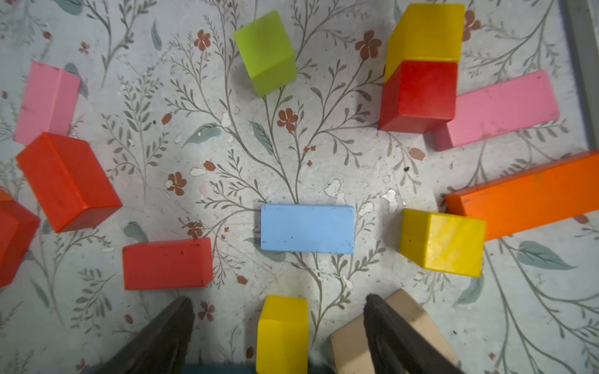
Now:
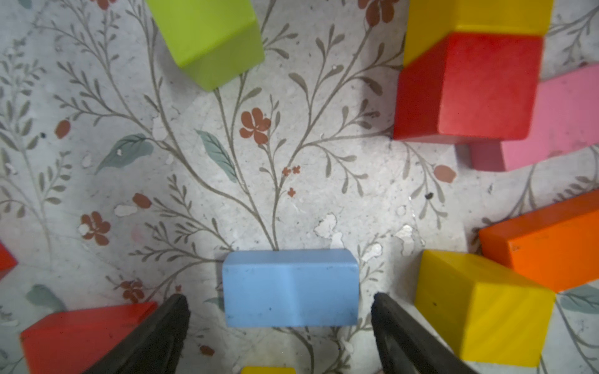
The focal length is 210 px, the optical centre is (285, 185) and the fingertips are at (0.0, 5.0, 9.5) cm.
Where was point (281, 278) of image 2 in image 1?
[300, 215]
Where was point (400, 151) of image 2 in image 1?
[385, 138]
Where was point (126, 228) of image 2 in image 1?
[196, 184]
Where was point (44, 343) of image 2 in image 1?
[137, 254]
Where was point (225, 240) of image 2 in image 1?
[262, 195]
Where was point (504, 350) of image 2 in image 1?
[454, 262]
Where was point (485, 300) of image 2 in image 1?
[437, 224]
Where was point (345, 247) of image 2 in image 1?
[346, 203]
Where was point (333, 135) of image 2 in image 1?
[339, 126]
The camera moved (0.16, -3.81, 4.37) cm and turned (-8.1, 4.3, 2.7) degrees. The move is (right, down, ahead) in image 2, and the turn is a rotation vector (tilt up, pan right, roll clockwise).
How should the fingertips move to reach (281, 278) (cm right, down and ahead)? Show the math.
Match in image 1: (300, 215)
Lens distortion: small
Corrected for the turn = (300, 215) rotated by (8.1, -4.3, -2.7) degrees = (285, 185)
Shift in y = 185 − 278 = -93 px
Pixels from centre = 185 − 185 = 0 px
Depth = (focal length × move down − pixels from centre × move ahead) ÷ shift = (210 × (-3.81) − 0 × 4.37) ÷ (-93) = (-800.1 − 0) ÷ (-93) = -800.1 ÷ (-93) = 8.6 cm
Right of the camera ≈ -0.1 cm
Down from the camera ≈ 3.6 cm
Offset = (right, down, depth) − fingertips = (-0.1, 3.6, 8.6) − (0.0, 5.0, 9.5) = (-0.1, -1.4, -0.9) cm
Would closing now pinch that exact spot? maybe
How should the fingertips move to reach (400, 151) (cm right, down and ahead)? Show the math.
Match in image 1: (385, 138)
Lens distortion: small
Corrected for the turn = (385, 138) rotated by (8.1, -4.3, -2.7) degrees = (367, 103)
Shift in y = 103 − 151 = -48 px
Pixels from centre = 103 − 185 = -82 px
Depth = (focal length × move down − pixels from centre × move ahead) ÷ shift = (210 × (-3.81) − (-82) × 4.37) ÷ (-48) = (-800.1 − (-358.34)) ÷ (-48) = -441.76 ÷ (-48) = 9.2 cm
Right of the camera = (x − centre x) × depth ÷ focal length = (400 − 285) × 9.2 ÷ 210 = 5.0 cm
Down from the camera = (y − centre y) × depth ÷ focal length = (151 − 185) × 9.2 ÷ 210 = -1.5 cm
Offset = (right, down, depth) − fingertips = (5.0, -1.5, 9.2) − (0.0, 5.0, 9.5) = (5.0, -6.5, -0.3) cm
Would closing now pinch that exact spot? no
